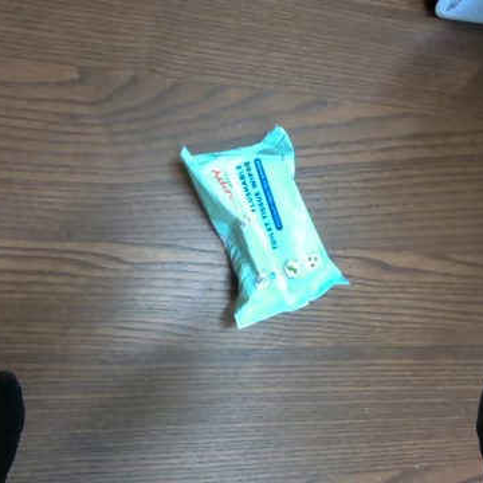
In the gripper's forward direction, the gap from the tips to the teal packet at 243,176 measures 20.5 cm.
